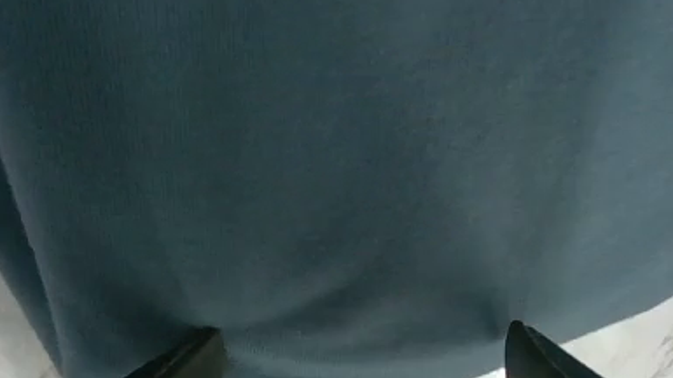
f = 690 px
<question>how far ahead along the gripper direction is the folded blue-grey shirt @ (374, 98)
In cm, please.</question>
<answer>2 centimetres.</answer>
